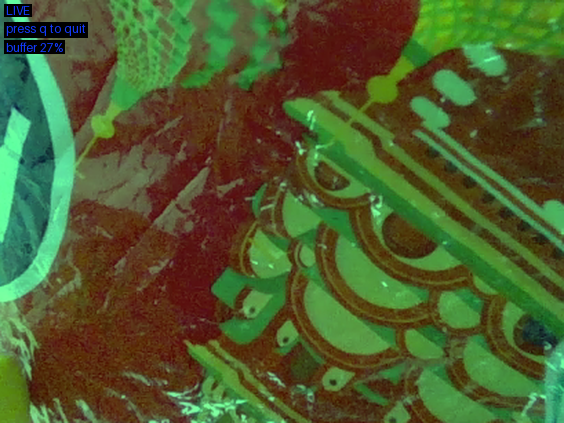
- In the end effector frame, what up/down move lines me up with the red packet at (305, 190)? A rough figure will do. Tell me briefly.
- Just 42 mm up.
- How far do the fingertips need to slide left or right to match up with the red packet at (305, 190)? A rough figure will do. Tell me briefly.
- From here, 1 mm to the right.
